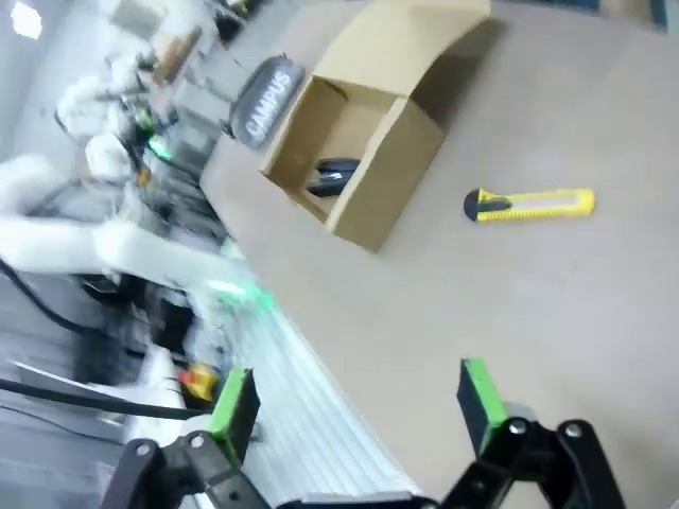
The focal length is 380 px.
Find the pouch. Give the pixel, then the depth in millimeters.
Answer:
(266, 95), 787 millimeters

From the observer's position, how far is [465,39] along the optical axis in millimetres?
469

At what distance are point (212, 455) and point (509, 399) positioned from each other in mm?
312

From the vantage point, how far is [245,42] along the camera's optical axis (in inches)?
147.76

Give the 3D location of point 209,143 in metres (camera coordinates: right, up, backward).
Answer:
(-0.908, 0.826, -2.474)

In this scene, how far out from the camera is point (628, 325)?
0.258m

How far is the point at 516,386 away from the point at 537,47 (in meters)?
0.398

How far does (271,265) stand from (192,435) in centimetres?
58.5

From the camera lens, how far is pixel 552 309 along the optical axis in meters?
0.315

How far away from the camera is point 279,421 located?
77.0cm

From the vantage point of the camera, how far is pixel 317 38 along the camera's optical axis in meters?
0.781

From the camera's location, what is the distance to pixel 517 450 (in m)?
0.090

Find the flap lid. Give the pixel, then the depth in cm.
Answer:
(414, 32), 44.1 cm

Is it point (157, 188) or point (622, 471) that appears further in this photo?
point (157, 188)

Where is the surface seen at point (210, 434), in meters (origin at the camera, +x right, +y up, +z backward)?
(-0.037, -0.050, -0.099)

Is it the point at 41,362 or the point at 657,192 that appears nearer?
the point at 657,192

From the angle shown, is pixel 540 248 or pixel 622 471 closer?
pixel 622 471

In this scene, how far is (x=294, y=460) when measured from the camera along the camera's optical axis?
28.06 inches

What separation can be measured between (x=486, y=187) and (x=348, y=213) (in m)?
0.160
